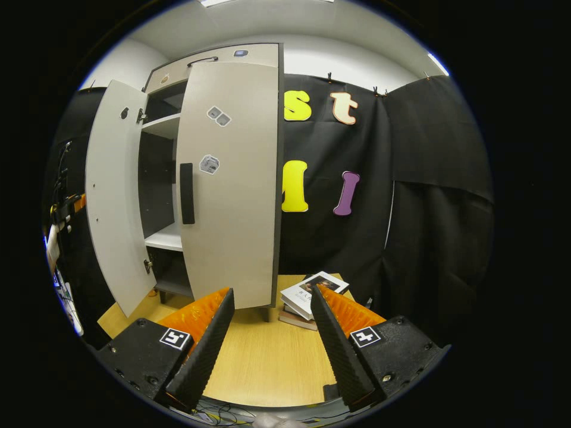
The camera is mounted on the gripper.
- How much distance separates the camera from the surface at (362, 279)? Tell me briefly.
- Somewhere near 1230 millimeters.
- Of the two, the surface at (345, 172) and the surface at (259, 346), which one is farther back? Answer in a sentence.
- The surface at (345, 172) lies farther out.
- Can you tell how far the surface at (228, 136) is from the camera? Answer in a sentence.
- It's about 385 millimeters away.
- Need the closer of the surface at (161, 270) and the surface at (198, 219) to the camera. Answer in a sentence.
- It's the surface at (198, 219).
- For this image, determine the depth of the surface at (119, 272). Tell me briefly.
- Close to 329 millimeters.
